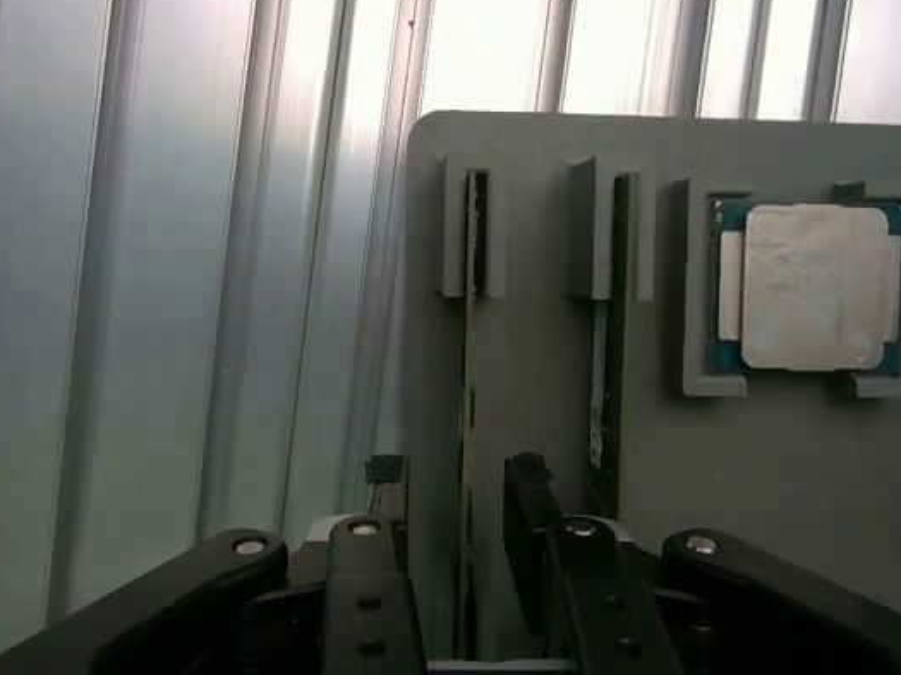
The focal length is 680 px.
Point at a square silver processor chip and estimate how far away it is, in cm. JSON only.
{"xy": [821, 263], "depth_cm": 17.5}
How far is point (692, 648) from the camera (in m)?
0.09
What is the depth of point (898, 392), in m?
0.18
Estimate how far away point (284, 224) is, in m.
0.19
